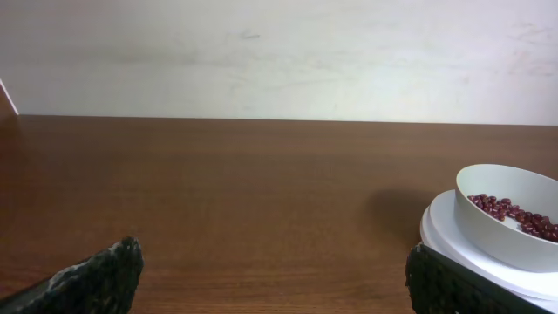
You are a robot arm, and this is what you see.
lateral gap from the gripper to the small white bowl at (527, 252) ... 204 millimetres to the right
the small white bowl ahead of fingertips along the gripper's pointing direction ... 102 millimetres
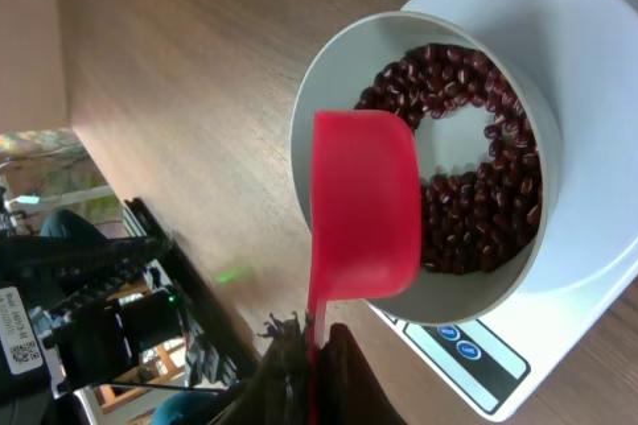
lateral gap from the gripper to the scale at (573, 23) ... 88 millimetres to the right
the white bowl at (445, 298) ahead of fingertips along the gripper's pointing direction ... 71 millimetres
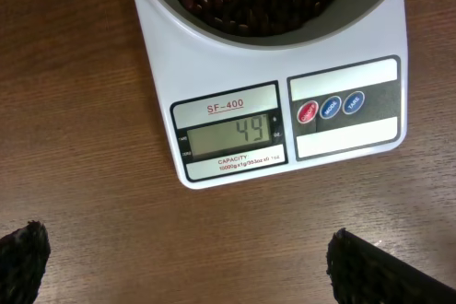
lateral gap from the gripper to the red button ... 73 millimetres to the right
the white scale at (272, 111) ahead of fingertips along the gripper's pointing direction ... 106 millimetres
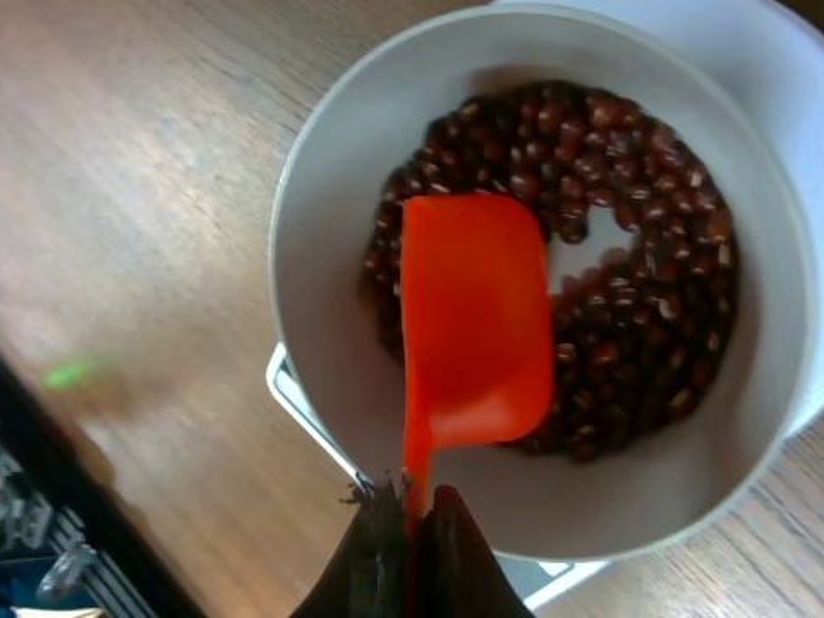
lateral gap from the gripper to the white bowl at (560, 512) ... 34 millimetres to the right
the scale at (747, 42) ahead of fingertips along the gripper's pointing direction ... 67 millimetres
